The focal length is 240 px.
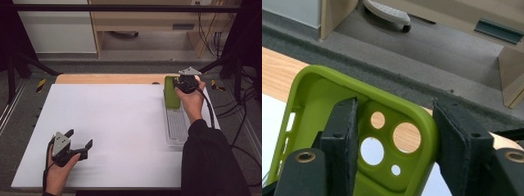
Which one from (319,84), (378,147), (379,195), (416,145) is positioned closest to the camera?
(379,195)

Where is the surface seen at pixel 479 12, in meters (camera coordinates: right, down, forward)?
(0.396, -0.397, 1.164)

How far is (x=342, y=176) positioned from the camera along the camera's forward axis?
7.4 centimetres

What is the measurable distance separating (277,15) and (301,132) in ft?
4.962

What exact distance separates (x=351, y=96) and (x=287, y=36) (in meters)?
1.502

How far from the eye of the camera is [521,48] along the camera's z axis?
4.012 ft

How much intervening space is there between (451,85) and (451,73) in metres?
0.119

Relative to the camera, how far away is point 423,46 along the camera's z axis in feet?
5.705

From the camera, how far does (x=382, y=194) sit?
115mm

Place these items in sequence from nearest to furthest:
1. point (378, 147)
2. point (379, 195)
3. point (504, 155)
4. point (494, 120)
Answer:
point (504, 155) < point (379, 195) < point (378, 147) < point (494, 120)

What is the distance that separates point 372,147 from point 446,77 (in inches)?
53.01

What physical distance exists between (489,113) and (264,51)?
50.78 inches

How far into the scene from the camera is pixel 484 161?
0.077m

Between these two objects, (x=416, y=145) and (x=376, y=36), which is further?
(x=376, y=36)

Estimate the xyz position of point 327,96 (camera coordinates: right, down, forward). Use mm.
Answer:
(-39, -1, 140)

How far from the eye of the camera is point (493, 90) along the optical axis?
61.27 inches

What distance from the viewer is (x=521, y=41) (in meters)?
1.203

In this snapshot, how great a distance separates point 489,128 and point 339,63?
88.9cm

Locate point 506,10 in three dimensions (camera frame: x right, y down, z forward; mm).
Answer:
(507, -393, 1131)

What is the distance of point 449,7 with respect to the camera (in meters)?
1.181

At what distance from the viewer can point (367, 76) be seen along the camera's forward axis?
53.46 inches

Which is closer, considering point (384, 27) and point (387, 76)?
point (387, 76)

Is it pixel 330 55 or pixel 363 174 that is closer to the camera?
pixel 363 174
